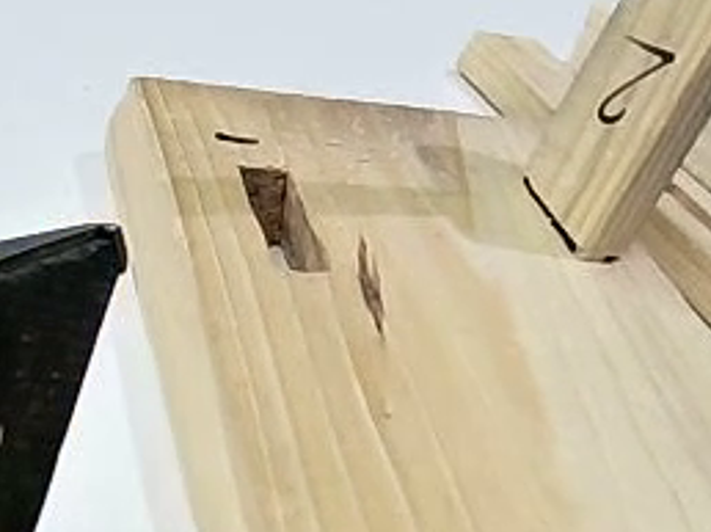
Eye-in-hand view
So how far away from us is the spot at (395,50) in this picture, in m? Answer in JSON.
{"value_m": 0.335}
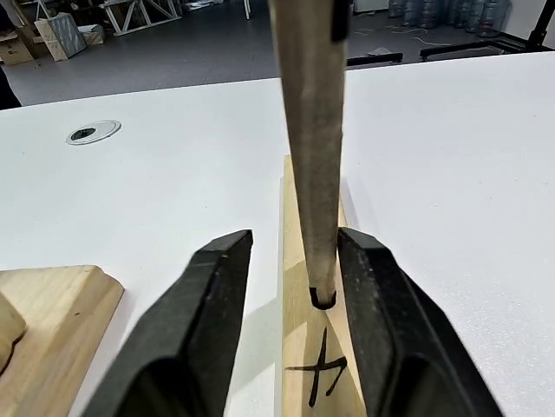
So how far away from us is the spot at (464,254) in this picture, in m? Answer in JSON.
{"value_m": 0.153}
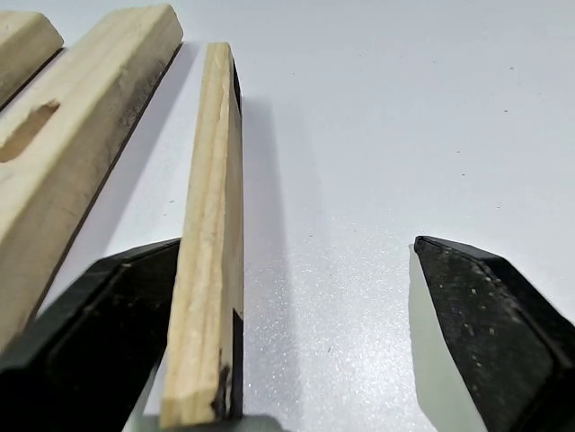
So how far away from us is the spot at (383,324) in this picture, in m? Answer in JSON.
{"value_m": 0.089}
